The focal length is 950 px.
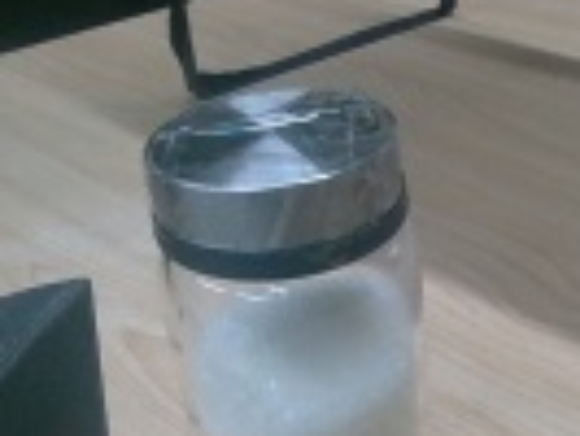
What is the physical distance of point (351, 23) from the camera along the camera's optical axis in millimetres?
716

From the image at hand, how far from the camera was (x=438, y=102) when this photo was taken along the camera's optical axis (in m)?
0.553

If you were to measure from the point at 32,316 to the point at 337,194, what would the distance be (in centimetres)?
12.5

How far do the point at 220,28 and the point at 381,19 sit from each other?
12.0cm

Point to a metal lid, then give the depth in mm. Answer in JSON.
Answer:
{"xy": [276, 176], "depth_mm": 207}

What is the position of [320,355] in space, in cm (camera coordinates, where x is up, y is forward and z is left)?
(-3.2, 22.4, -0.8)

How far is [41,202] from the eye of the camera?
1.600 feet

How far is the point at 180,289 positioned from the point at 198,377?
0.026 meters

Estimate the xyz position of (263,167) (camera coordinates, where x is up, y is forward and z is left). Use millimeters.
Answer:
(11, 210, 5)

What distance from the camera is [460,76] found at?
23.19 inches

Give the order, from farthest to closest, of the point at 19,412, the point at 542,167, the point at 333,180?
1. the point at 542,167
2. the point at 333,180
3. the point at 19,412

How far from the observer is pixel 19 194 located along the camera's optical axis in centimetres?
49.7

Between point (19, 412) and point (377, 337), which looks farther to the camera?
point (377, 337)

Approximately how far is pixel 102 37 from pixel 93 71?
0.087m

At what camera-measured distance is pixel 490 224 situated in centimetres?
41.5

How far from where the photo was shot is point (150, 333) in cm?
37.0

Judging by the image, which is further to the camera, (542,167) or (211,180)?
(542,167)

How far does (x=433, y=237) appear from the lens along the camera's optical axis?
410mm
